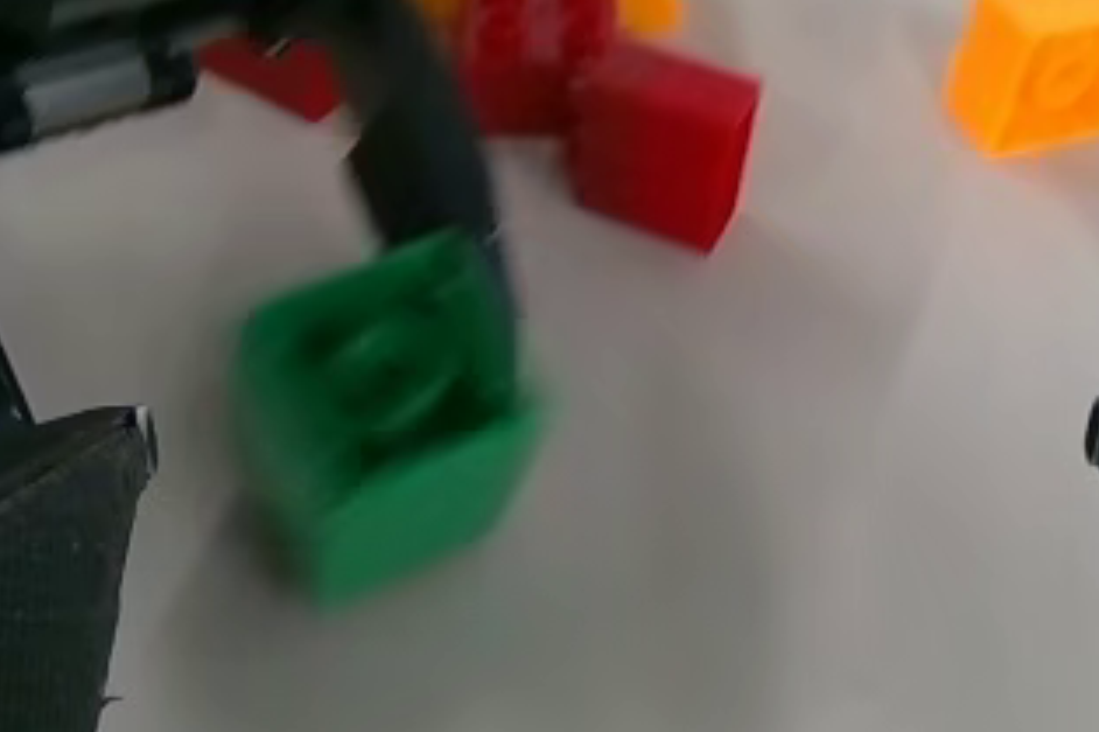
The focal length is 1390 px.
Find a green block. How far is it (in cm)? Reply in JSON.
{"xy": [386, 408], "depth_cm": 19.2}
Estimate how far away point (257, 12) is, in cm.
21.0
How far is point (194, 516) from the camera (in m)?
0.217
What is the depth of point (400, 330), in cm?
19.6
